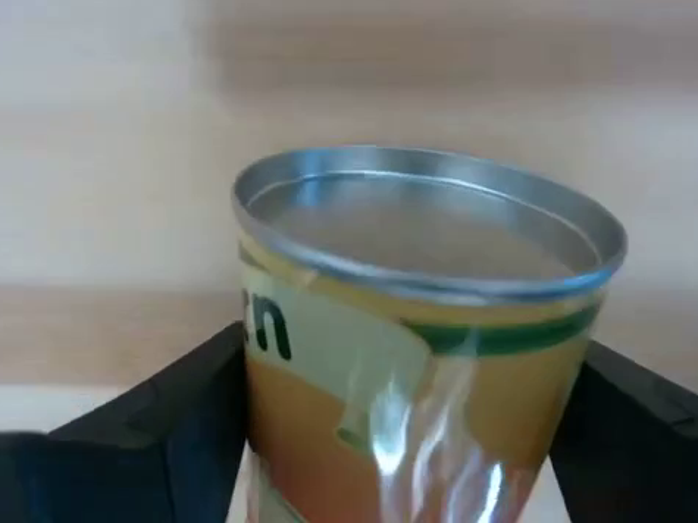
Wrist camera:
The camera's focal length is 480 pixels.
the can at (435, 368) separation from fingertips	4.4 centimetres
